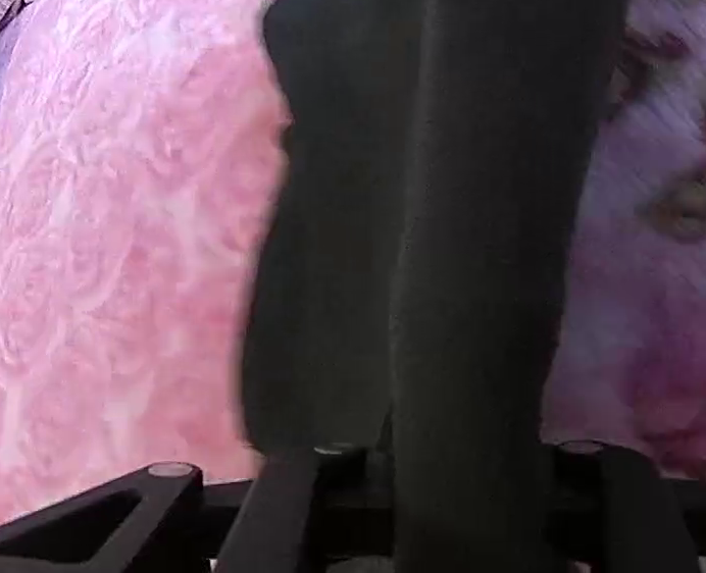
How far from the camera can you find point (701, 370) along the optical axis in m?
0.225

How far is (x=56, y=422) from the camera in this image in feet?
1.733

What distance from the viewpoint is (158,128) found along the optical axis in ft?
1.685

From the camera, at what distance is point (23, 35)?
87.2 centimetres

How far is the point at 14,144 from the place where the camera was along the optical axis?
76.2 centimetres

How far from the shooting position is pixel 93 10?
701 mm

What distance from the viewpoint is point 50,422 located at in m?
0.534

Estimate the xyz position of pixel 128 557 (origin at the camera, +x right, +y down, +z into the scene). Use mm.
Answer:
(-25, 29, 77)

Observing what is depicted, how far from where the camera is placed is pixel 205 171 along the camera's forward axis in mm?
453

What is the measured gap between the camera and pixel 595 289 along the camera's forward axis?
259 mm

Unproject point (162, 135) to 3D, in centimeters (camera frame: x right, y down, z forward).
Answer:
(-13.3, -10.2, 50.6)

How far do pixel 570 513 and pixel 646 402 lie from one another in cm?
15.5

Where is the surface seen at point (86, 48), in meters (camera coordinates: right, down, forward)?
(-0.264, -0.224, 0.678)

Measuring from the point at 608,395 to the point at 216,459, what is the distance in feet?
0.703
